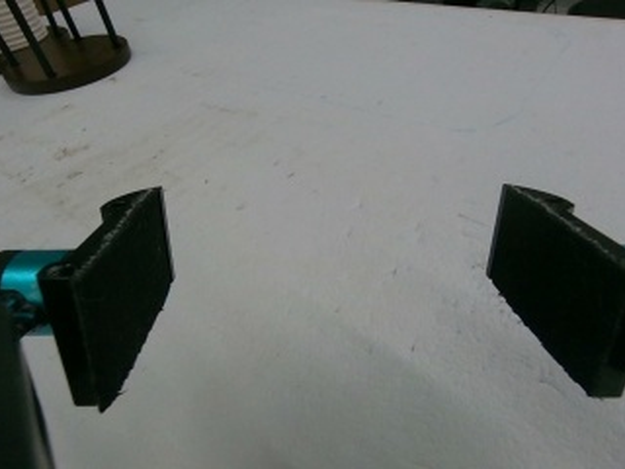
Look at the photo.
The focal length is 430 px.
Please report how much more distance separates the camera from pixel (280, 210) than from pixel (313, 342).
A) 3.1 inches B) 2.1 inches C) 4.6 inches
B
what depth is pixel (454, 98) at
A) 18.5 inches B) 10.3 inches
B
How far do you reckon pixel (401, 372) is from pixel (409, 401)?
0.4 inches
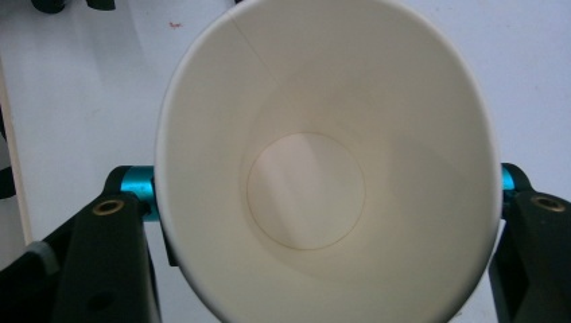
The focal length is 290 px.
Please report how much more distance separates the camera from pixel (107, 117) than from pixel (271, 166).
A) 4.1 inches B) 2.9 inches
A
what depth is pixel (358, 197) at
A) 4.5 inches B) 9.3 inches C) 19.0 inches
A
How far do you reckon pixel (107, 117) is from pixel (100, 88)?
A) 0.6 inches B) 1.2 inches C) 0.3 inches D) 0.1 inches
B
